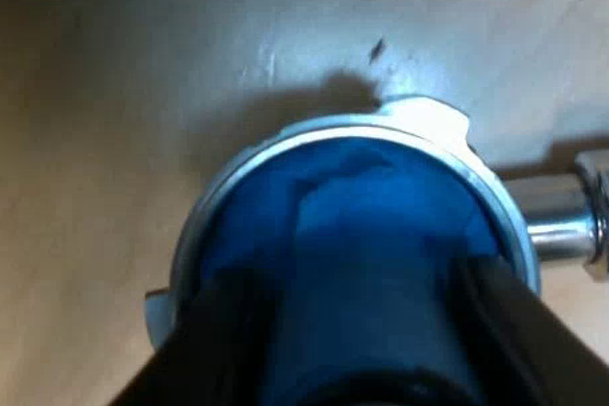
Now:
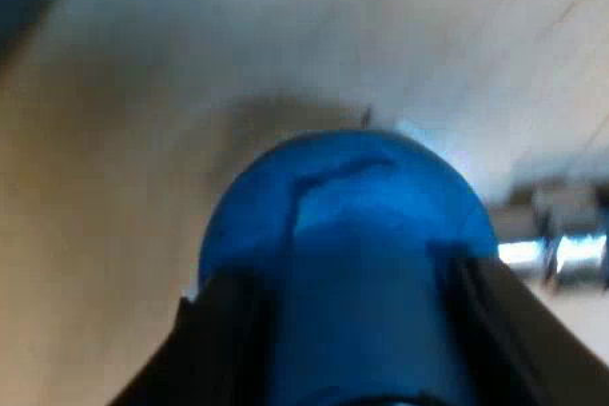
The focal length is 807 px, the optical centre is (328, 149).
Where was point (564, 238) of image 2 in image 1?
out of view
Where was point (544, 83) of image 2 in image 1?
[593, 14]
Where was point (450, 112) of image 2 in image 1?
[478, 50]
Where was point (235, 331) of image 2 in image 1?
on the gripper
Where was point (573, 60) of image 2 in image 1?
out of view
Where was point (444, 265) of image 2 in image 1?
on the gripper
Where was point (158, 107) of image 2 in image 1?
[116, 42]
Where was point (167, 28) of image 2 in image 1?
out of view
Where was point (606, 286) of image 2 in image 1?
out of view
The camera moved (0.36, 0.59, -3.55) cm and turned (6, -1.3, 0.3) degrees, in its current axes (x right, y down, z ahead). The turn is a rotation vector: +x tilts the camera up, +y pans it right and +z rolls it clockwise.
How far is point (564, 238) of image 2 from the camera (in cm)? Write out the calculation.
Match in image 1: out of view, so can't triangulate
Depth ≈ 17.7 cm
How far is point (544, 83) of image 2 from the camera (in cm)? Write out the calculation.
Match in image 1: (593, 14)
Lens distortion: small
Without the rotation = (593, 14) rotated by (-6, 1.3, -0.3) degrees = (610, 98)
Shift in x = 610 − 544 = 66 px
Pixels from centre = 610 − 328 = 282 px
Depth = (focal length × move right − pixels from centre × move ahead) ÷ shift = (807 × 0.36 − 282 × (-3.55)) ÷ 66 = (290.52 − (-1001.1)) ÷ 66 = 1291.62 ÷ 66 = 19.6 cm
